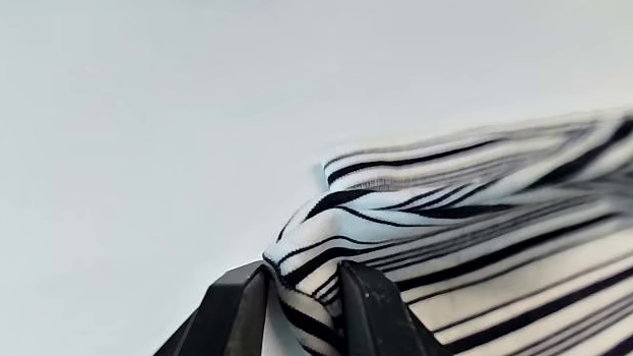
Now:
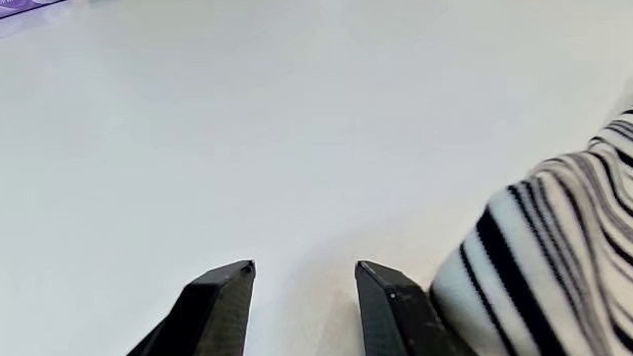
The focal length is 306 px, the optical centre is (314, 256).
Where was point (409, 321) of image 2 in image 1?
on the gripper
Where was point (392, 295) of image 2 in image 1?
on the gripper
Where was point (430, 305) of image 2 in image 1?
on the gripper
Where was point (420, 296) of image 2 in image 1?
on the gripper
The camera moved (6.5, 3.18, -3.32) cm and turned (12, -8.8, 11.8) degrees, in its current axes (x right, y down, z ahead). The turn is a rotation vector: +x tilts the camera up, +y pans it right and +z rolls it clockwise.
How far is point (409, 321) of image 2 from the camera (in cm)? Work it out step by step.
In image 1: it moves with the camera, so can't triangulate
Depth ≈ 6.2 cm
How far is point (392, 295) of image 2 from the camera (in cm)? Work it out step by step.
In image 1: it moves with the camera, so can't triangulate
Depth ≈ 7.0 cm
